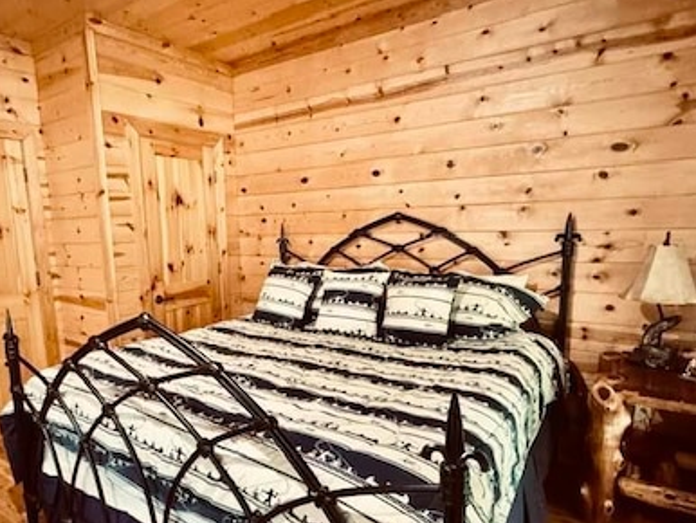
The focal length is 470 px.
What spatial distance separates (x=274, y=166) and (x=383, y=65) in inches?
38.9

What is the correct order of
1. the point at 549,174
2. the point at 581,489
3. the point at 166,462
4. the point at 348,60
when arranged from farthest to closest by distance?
the point at 348,60
the point at 549,174
the point at 581,489
the point at 166,462

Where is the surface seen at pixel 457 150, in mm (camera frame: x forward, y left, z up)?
(2898, -586, 610)

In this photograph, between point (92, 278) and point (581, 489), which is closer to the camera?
point (581, 489)

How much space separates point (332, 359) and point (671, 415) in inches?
63.0

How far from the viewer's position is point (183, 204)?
10.8 feet

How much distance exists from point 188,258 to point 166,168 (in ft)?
2.10

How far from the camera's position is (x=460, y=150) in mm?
2888

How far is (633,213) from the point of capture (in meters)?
2.51

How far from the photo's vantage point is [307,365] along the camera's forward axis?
1.97 metres

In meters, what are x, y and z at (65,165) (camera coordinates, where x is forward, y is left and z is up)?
(2.85, 1.81, 0.62)

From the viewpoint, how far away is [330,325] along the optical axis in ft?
8.40

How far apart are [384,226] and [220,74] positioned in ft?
5.59

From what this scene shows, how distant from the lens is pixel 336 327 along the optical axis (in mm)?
2546

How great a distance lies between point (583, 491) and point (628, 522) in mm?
238

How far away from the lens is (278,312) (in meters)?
2.75

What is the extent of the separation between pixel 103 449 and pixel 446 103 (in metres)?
2.51

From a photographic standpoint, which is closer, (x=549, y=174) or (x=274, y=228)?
(x=549, y=174)

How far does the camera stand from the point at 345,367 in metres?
1.97

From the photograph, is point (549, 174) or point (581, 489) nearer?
point (581, 489)

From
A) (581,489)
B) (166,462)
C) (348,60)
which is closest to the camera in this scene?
(166,462)

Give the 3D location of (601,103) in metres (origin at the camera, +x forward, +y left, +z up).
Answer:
(2.56, -1.17, 0.73)

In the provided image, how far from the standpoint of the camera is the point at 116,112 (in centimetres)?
277
